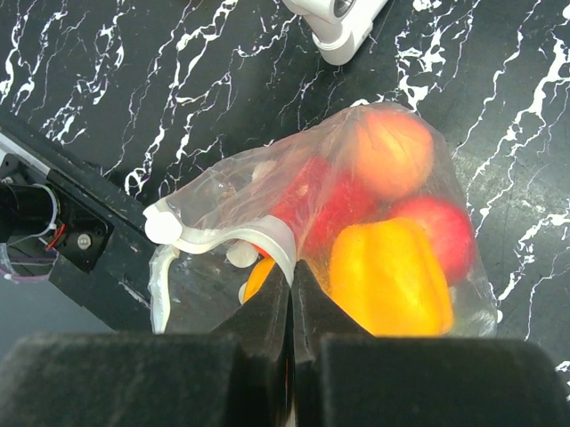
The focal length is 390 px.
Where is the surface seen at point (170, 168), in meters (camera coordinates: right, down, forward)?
(-0.129, -0.051, 0.441)

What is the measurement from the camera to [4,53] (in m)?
0.531

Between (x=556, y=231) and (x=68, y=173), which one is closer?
(x=556, y=231)

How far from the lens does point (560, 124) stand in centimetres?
31.4

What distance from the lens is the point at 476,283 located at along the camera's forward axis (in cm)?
33.4

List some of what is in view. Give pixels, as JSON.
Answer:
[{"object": "zipper", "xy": [215, 239]}, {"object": "zip-top bag", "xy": [212, 205]}]

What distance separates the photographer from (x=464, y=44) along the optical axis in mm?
340

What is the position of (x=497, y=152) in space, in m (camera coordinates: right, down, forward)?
(0.185, -0.053, 0.330)

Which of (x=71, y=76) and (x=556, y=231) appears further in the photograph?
(x=71, y=76)

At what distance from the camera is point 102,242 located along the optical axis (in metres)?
0.469

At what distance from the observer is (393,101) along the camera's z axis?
36.0 cm

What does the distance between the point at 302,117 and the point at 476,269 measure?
21.7cm

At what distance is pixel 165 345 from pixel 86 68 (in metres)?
0.542

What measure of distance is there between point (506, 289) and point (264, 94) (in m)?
0.295

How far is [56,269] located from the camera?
0.498 metres

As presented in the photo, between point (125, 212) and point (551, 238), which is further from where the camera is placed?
point (125, 212)

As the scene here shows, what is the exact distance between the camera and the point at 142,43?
0.456 m

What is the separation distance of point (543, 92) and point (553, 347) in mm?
215
